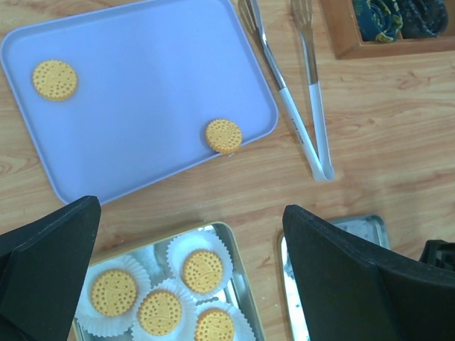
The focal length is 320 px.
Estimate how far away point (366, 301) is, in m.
0.077
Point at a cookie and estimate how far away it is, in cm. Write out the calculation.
Position in the image: (114, 289)
Endpoints: (113, 269), (113, 316)
Span in pixels = 316 - 269 = 47 px
Physical span ≈ 4.9 cm
Depth = focal length * physical span / span in pixels = 320 * 4.9 / 47 = 33.4 cm
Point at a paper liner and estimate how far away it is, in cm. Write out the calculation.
Position in the image: (195, 240)
Endpoints: (179, 235), (221, 289)
Span in pixels = sqrt((221 - 179)^2 + (289 - 235)^2) = 68 px
Physical span ≈ 8.4 cm
Depth = focal length * physical span / span in pixels = 320 * 8.4 / 68 = 39.5 cm
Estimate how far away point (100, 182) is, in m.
0.372
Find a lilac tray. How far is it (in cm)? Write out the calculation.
Position in the image: (158, 53)
Endpoints: (28, 129), (246, 38)
Span in pixels = sqrt((246 - 28)^2 + (129 - 38)^2) = 236 px
Physical span ≈ 31.1 cm
Depth = focal length * physical span / span in pixels = 320 * 31.1 / 236 = 42.2 cm
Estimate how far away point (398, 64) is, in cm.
55.4
